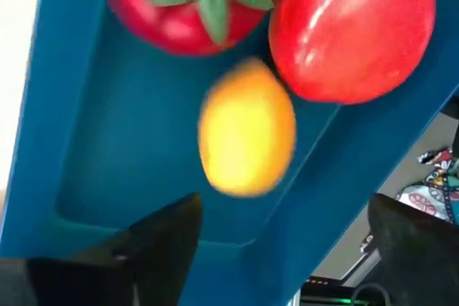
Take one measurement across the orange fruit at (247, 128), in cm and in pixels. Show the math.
Physical span ≈ 6.1 cm
Opposite edges: (198, 128), (295, 128)
Span in the image = 295 - 198 = 97 px
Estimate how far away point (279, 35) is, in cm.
13.8
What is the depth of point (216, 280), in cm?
25.4
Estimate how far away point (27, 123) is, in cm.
11.7
